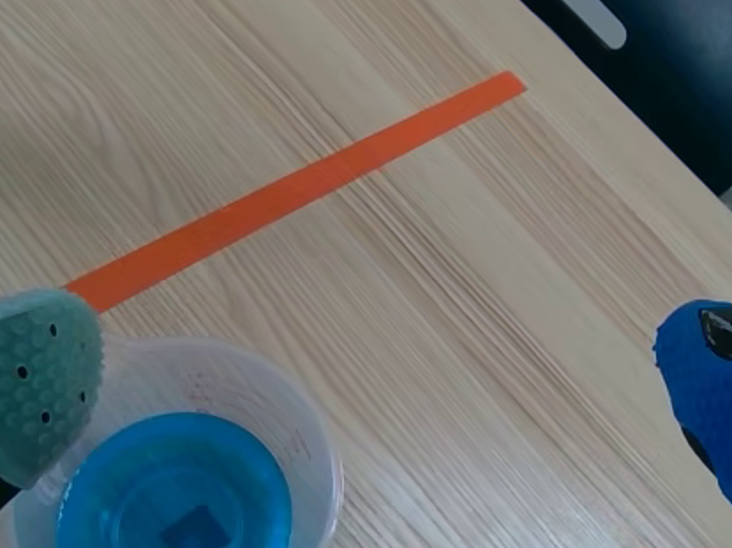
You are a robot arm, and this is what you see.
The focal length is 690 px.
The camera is 0.304 metres above the table.
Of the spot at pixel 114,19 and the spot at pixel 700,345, the spot at pixel 114,19 is lower.
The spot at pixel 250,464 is 0.028 metres above the table.
